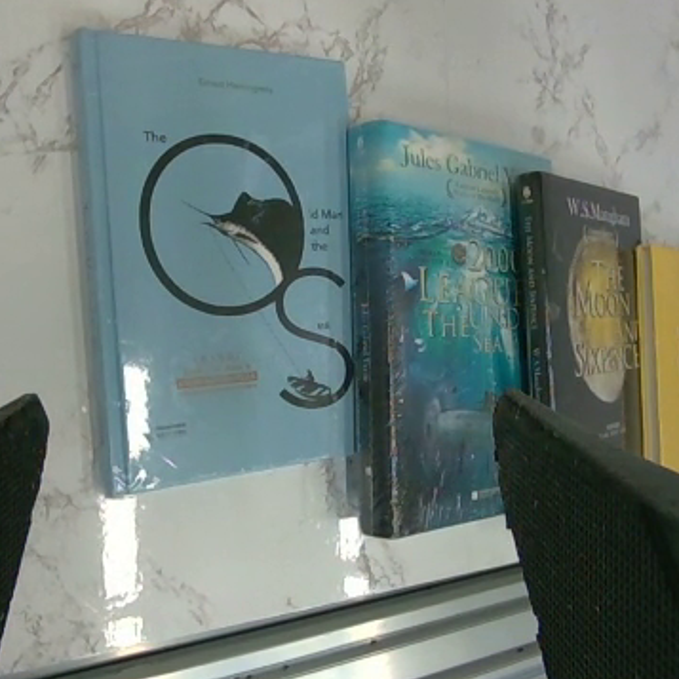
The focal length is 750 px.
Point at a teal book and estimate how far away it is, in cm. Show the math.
Position in the image: (215, 185)
Opposite edges: (208, 47), (232, 474)
Apparent span = sqrt((232 - 208)^2 + (474 - 47)^2) = 428 px
Real span: about 21.3 cm
Distance from the camera = focal length * real span / apparent span = 750 * 21.3 / 428 = 37.3 cm
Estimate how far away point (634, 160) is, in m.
0.555
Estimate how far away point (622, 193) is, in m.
0.546
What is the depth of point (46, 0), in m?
0.347
